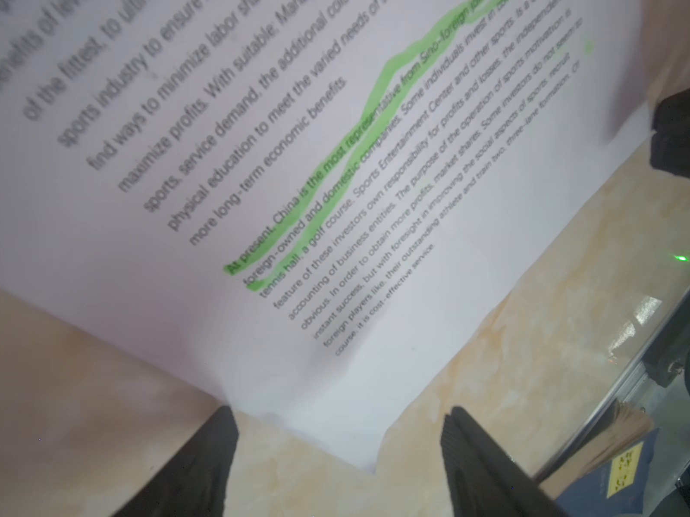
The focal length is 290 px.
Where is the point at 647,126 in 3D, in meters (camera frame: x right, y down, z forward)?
(0.152, -0.062, 0.148)

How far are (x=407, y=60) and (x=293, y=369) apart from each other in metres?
0.102

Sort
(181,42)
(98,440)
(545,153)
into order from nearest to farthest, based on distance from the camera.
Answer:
1. (181,42)
2. (98,440)
3. (545,153)

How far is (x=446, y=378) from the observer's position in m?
0.148

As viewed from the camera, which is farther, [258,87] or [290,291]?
[290,291]

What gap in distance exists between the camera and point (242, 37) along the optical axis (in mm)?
68

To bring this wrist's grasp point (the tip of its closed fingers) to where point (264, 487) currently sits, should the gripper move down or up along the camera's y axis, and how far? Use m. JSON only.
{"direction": "down", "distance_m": 0.038}

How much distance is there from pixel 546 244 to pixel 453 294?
59mm

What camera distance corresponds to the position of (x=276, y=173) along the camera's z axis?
0.081 m

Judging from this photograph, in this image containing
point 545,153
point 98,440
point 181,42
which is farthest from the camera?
point 545,153

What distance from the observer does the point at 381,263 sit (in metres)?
0.106

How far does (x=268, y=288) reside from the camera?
3.59 inches

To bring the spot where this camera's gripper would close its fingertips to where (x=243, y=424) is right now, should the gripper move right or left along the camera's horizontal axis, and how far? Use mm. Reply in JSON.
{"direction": "left", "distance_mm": 34}

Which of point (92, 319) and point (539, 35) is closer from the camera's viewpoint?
point (92, 319)

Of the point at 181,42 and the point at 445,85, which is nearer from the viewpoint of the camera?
the point at 181,42

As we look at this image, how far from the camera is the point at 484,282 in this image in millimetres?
135

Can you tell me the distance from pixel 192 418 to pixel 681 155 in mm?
209

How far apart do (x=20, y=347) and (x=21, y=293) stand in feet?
0.045

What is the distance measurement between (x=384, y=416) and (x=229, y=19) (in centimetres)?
14.8

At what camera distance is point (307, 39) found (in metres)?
0.074

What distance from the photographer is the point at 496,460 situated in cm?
7.0

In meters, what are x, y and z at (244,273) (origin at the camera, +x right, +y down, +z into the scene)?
(-0.030, 0.004, 0.086)

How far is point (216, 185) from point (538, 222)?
0.454 ft

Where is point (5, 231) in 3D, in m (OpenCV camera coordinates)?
(-0.074, -0.006, 0.061)

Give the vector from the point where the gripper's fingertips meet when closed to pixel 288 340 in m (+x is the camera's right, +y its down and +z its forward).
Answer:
(-0.017, -0.024, 0.007)

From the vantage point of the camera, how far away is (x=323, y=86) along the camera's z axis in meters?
0.079

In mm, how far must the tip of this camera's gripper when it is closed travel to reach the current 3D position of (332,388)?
23
